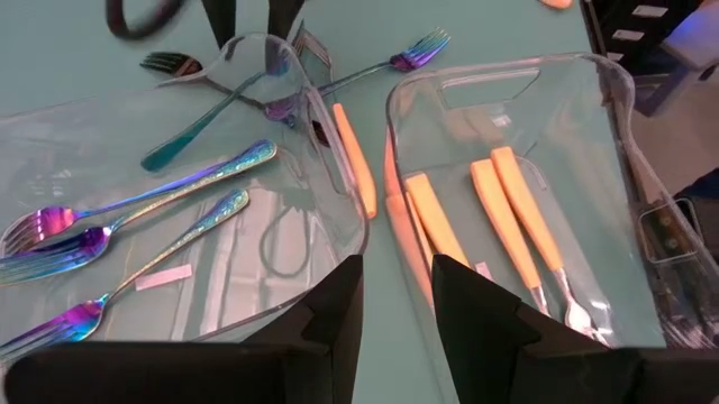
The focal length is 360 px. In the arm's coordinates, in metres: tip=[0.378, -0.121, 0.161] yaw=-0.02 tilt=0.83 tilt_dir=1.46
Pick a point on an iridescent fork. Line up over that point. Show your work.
Iridescent fork: at (71, 327)
Going straight down, the gripper lands at: (355, 338)
Offset right in the image: about -0.190 m
Offset up in the image: about 0.004 m
Image right, in the arm's axes = (cos(yaw), sin(yaw)) = (cos(-0.02), sin(-0.02)) = (1.000, -0.020)
Image up, in the arm's axes = (-sin(yaw), cos(yaw)) = (0.020, 1.000)
Move = offset right * image right + offset up * image up = -0.190 * (1.000, -0.020) + 0.004 * (0.020, 1.000) = (-0.190, 0.008) m
Goal = tip + move = (0.378, -0.121) + (-0.190, 0.008) = (0.188, -0.113) m
Distance to move = sqrt((-0.190)^2 + 0.008^2) = 0.190 m
Lined up before moving (within 0.02 m)? 0.190 >= 0.02, so no
